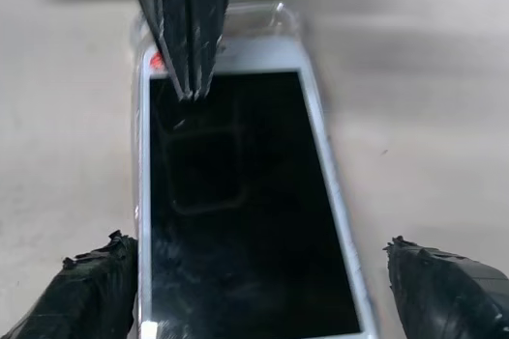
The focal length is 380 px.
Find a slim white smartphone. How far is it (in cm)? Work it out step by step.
Position in the image: (246, 246)
Edges: (137, 227), (342, 200)
Size in the image = sqrt((342 - 137)^2 + (227 - 200)^2) = 207 px
Actual size ≈ 5.6 cm
Depth = focal length * actual size / size in the image = 380 * 5.6 / 207 = 10.3 cm
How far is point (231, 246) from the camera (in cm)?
9.8
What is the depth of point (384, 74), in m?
0.129
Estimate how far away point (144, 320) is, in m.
0.090
